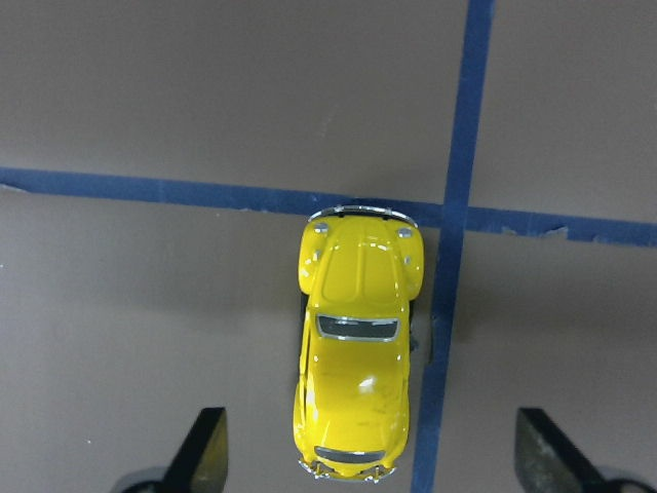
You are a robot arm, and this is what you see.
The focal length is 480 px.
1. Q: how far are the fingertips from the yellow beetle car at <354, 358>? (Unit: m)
0.020 m
